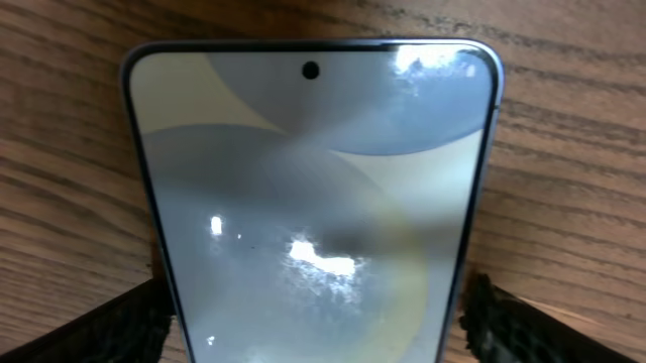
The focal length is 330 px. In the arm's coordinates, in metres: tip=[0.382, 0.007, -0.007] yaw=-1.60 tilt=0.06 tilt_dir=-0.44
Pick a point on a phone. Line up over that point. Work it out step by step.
Phone: pixel (313, 141)
Spot straight below the gripper: (320, 297)
Offset right in the picture: about -0.002 m
Offset up in the picture: about 0.049 m
Picture right, in the arm's axes = (cos(yaw), sin(yaw)) = (cos(-1.60), sin(-1.60)) = (-0.029, -1.000)
Picture up, in the arm's axes = (-sin(yaw), cos(yaw)) = (1.000, -0.029)
Move = offset right * picture right + offset up * picture up = -0.002 * (-0.029, -1.000) + 0.049 * (1.000, -0.029) = (0.049, 0.001) m
New position = tip + move = (0.382, 0.007) + (0.049, 0.001) = (0.431, 0.008) m
Length of the move = sqrt(0.049^2 + 0.001^2) = 0.049 m
Lined up before moving (within 0.02 m)? 0.049 >= 0.02, so no
